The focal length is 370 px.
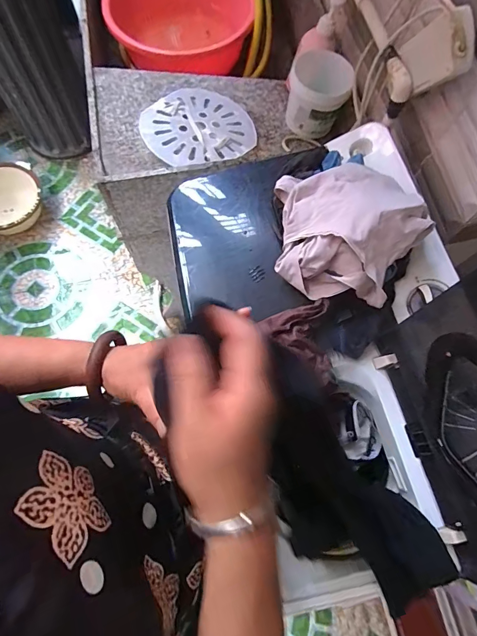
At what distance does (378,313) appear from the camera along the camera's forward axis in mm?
563

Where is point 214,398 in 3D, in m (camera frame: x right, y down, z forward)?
(-0.015, 0.051, 0.237)

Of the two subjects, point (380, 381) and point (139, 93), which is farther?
point (139, 93)

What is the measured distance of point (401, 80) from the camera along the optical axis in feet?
1.89

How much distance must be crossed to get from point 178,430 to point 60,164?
6.241ft

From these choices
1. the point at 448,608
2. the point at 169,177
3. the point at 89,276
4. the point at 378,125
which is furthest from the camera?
the point at 89,276

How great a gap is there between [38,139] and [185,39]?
4.080 feet

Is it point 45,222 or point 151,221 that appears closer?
point 151,221

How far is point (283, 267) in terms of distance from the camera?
0.56 meters

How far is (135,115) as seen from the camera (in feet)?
2.56

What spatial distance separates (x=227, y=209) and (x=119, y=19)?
2.847ft

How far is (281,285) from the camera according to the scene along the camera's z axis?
0.58 m

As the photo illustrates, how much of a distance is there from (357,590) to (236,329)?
43.9 centimetres

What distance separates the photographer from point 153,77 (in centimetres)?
82.7

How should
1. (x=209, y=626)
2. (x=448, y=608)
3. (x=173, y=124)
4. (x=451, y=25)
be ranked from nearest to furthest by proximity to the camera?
1. (x=209, y=626)
2. (x=451, y=25)
3. (x=173, y=124)
4. (x=448, y=608)

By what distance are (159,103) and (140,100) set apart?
0.140ft

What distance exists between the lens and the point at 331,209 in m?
0.53

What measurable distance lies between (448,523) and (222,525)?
41.2 cm

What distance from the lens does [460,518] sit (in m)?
0.48

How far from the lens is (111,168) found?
70.5 centimetres

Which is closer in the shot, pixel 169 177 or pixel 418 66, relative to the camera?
pixel 418 66

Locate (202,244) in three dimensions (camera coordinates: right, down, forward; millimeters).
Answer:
(-60, -122, 627)

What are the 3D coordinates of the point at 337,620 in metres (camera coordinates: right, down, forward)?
(0.310, 0.945, 1.167)
